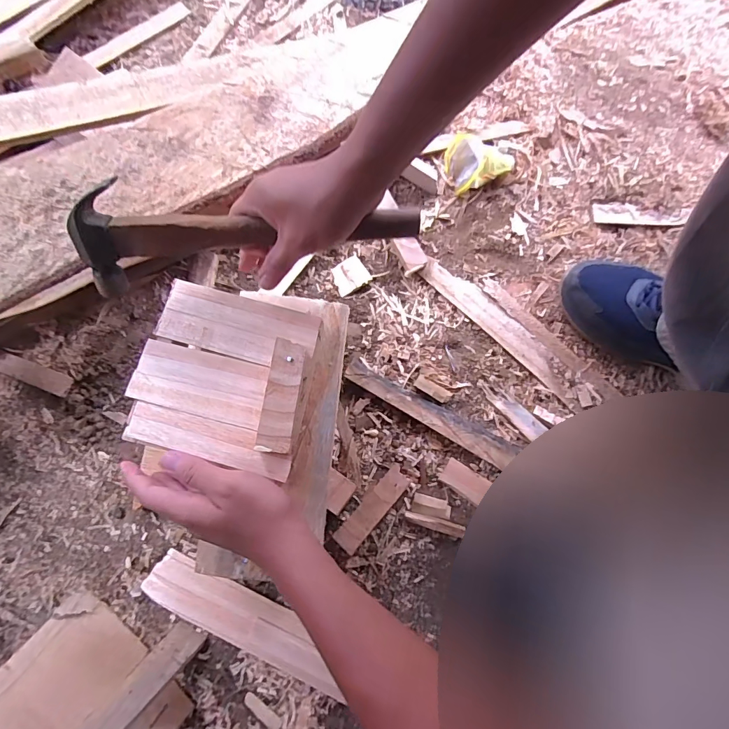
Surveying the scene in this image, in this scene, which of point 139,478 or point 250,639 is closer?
point 139,478

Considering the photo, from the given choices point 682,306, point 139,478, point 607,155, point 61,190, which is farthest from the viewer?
point 607,155

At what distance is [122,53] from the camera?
1.947 feet

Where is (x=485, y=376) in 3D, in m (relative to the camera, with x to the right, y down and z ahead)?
(0.158, 0.016, 0.533)

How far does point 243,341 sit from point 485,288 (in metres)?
0.34

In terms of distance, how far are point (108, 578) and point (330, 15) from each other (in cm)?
85.0

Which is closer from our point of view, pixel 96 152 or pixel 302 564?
pixel 302 564

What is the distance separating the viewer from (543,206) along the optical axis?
1.879 feet

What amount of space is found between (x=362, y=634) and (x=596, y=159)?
66.0 cm

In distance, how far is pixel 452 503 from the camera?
0.50 m

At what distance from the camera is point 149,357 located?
375mm

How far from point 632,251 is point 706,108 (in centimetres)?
26.6

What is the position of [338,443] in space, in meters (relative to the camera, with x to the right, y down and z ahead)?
(-0.032, 0.099, 0.506)

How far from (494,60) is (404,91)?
5.5 centimetres

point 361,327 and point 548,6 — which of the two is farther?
point 361,327

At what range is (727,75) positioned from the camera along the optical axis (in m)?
0.62

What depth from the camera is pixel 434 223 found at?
572 mm

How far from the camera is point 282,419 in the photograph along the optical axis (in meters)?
0.35

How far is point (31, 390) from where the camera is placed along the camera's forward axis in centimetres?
51.5

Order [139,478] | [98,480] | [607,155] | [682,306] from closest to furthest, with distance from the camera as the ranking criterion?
[139,478] → [682,306] → [98,480] → [607,155]

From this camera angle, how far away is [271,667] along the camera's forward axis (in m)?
0.46

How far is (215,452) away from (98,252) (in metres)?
0.19

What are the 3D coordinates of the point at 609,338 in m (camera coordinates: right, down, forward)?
(0.309, -0.032, 0.514)
